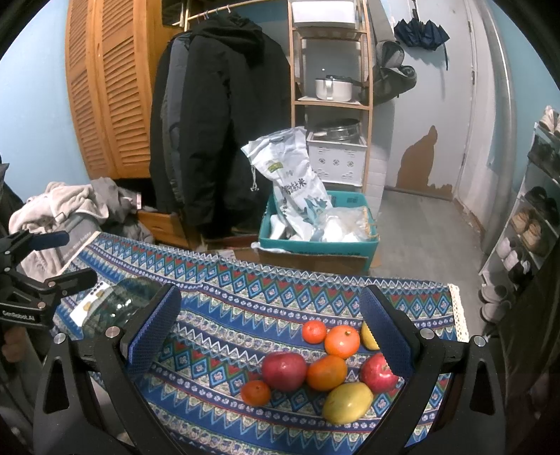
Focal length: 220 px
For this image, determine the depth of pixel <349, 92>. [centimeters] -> I'd estimate 68.6 cm.
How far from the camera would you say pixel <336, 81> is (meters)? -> 0.646 m.
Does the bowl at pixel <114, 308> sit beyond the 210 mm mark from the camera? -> yes
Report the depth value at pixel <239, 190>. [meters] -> Roughly 0.752 m from the viewpoint.
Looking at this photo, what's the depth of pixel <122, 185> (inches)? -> About 38.6 in.
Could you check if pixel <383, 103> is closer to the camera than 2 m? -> yes
